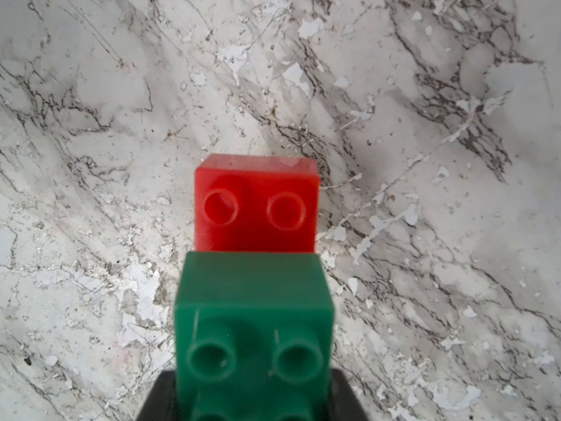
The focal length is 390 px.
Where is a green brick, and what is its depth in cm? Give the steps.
Position in the image: (255, 310)
Edge pixels: (177, 388), (328, 388)
Apparent size = 328 - 177 = 151 px
Actual size ≈ 2.8 cm
Distance from the camera = focal length * actual size / apparent size = 390 * 2.8 / 151 = 7.2 cm
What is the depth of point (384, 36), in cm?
20.1
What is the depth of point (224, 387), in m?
0.073
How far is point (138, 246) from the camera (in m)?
0.232
